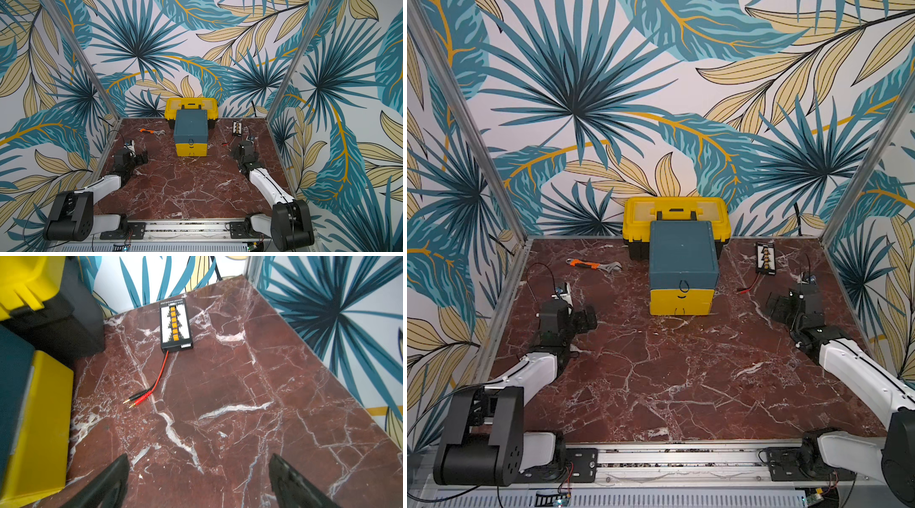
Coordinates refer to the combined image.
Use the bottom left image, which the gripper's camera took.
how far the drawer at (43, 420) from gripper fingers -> 252mm
